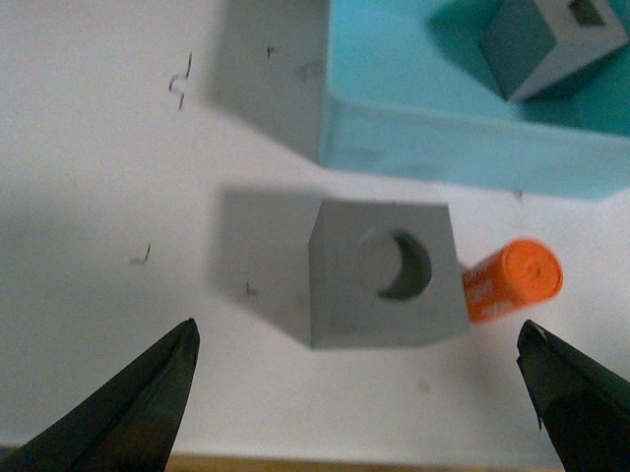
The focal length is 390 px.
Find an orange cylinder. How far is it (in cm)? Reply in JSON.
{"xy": [522, 275], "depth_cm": 25.8}
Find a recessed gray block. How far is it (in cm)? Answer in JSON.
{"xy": [386, 275], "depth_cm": 26.1}
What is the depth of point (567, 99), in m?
0.436
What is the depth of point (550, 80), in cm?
40.2
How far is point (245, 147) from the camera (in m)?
0.366
